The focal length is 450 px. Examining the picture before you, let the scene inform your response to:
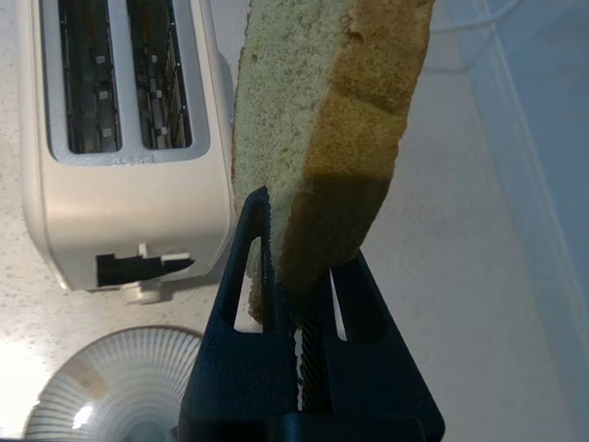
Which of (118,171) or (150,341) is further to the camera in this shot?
(150,341)

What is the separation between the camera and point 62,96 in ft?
0.762

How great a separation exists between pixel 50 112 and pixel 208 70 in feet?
0.298

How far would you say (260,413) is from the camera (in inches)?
2.83

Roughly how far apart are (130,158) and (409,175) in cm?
36.2

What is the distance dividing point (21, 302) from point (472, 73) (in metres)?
0.570

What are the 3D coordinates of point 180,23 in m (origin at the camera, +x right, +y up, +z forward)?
(-0.068, 0.117, 0.259)

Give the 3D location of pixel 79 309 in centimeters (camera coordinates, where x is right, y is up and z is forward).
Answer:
(-17.8, -7.3, 35.0)

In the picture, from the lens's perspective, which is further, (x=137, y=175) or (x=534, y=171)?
(x=534, y=171)

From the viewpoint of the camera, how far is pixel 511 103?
55.8 cm

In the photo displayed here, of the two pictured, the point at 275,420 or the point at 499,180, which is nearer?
the point at 275,420

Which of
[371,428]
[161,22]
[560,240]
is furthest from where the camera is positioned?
[560,240]

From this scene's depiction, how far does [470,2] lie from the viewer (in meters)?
0.588

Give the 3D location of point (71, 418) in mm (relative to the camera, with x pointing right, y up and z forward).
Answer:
(-167, -148, 315)

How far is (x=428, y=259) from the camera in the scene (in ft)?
1.603

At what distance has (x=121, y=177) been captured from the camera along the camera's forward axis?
228mm

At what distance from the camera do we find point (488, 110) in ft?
1.891

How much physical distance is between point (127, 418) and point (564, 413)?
0.417 m

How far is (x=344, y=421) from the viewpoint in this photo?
0.068 metres

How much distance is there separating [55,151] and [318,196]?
19.6 cm

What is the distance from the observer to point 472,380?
0.443 metres

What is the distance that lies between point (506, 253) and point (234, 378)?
498mm

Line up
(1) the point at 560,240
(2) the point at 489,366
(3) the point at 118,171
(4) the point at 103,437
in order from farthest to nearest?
(1) the point at 560,240 → (2) the point at 489,366 → (4) the point at 103,437 → (3) the point at 118,171
